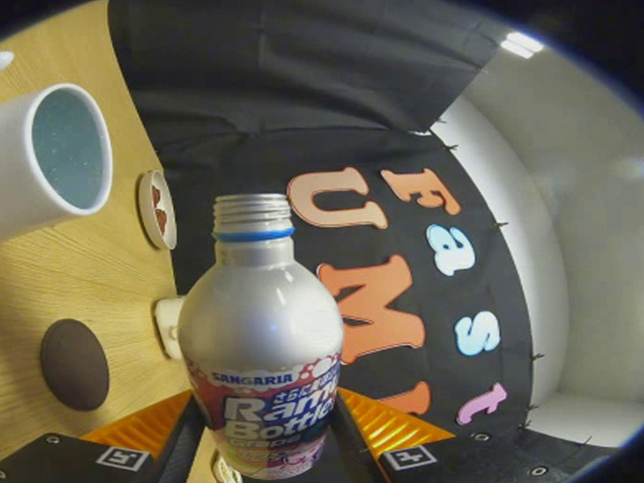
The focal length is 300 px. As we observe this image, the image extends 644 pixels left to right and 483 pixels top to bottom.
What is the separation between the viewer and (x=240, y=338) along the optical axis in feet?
0.28

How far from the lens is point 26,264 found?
0.443 ft

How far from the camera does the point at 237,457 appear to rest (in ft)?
0.33

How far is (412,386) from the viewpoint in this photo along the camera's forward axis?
0.74 m

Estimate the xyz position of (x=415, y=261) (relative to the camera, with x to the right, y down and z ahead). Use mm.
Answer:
(280, 61, 873)

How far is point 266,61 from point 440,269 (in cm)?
82.7

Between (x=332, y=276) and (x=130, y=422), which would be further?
(x=332, y=276)

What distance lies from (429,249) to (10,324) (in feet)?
3.11

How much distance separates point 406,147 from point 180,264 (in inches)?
34.20

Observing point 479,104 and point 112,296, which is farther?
point 479,104

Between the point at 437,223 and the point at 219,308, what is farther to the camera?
the point at 437,223

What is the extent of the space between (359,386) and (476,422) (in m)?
0.48

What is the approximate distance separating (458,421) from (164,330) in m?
0.90

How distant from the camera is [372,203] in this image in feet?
3.00

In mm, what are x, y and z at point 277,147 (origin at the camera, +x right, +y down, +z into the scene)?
(-124, -336, 898)

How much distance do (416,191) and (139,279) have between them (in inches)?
33.97

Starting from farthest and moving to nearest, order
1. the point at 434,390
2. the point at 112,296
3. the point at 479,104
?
the point at 479,104
the point at 434,390
the point at 112,296

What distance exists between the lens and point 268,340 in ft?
0.29

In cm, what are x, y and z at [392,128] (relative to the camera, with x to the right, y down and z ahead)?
(27.3, -47.7, 102.8)

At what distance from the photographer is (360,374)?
730 mm

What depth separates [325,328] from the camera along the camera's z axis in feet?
0.33

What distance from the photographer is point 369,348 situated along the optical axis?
0.76m

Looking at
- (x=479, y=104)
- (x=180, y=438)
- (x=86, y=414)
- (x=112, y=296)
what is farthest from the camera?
(x=479, y=104)
